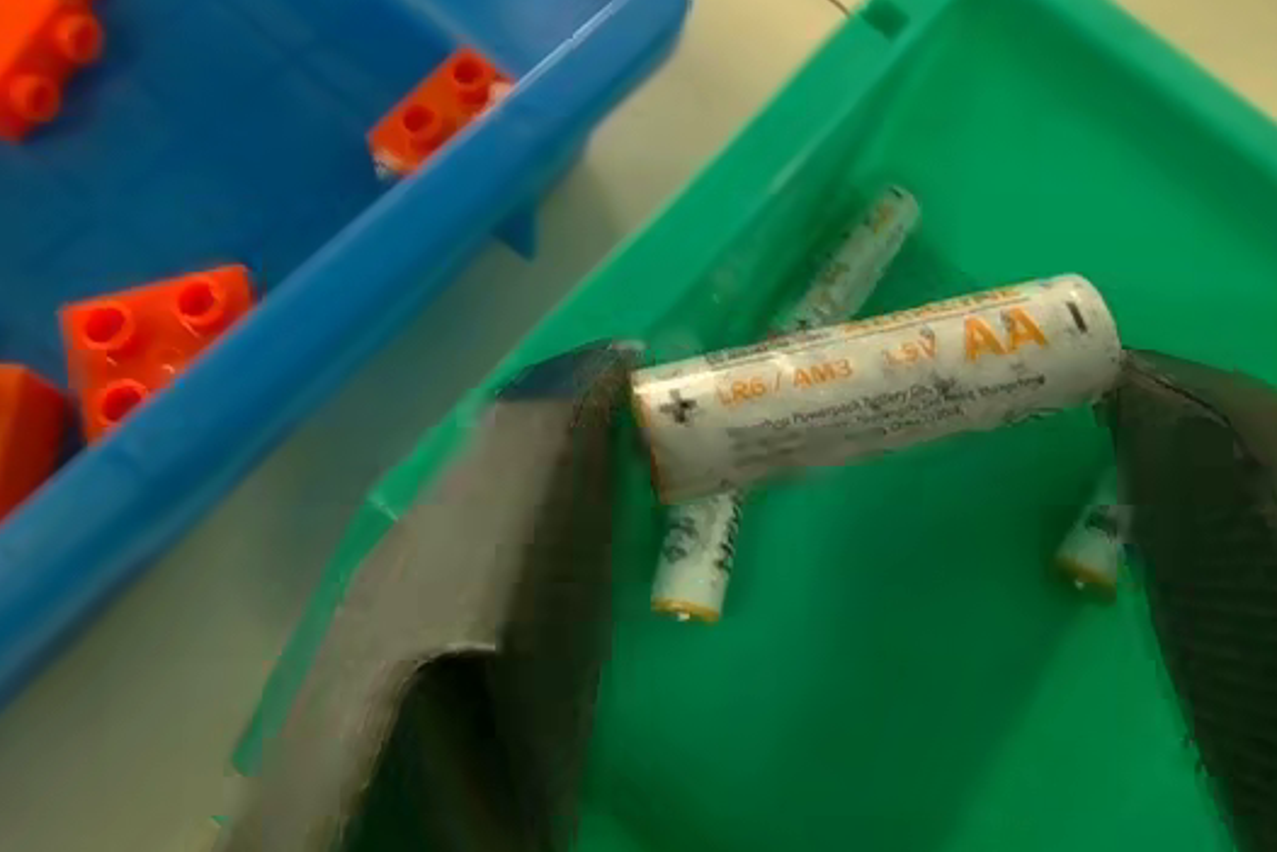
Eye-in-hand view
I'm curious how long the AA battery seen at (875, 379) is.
0.048 m

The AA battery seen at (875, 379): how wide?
0.013 m

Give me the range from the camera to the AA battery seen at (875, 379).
0.095 m

